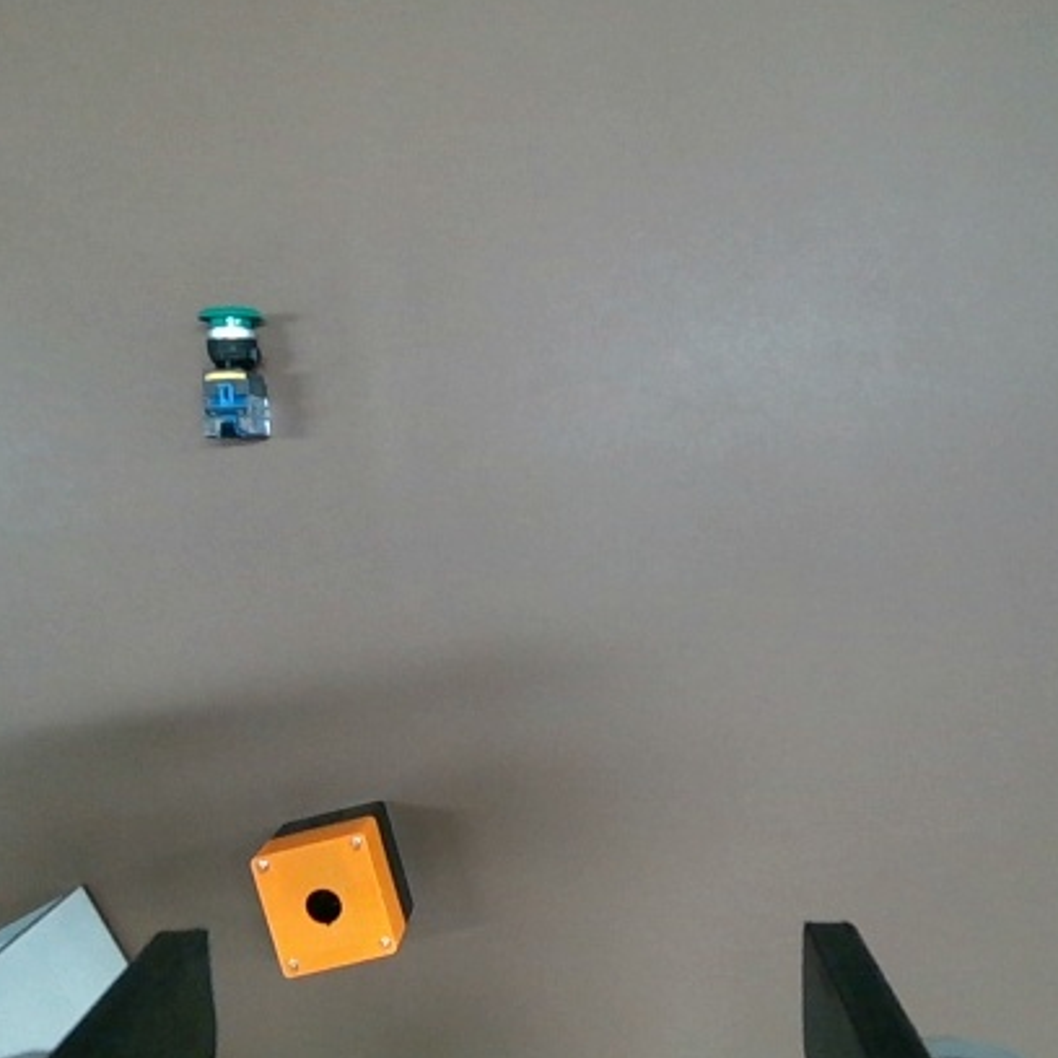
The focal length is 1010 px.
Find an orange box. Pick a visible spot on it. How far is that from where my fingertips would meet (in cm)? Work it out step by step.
Where the fingertips would meet: at (507, 940), depth ≈ 16.4 cm
Orange box: at (328, 869), depth ≈ 59.7 cm
Ahead = object depth - fingertip depth = 59.7 - 16.4 = 43.3 cm
Right of the fingertips ≈ -13.6 cm
Down from the fingertips ≈ 11.6 cm
Straight-line distance = √(ahead² + right² + down²) = √(43.3² + (-13.6)² + 11.6²) = 46.8 cm
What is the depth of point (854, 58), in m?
0.609
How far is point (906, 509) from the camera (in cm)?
63.5
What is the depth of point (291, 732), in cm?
65.4
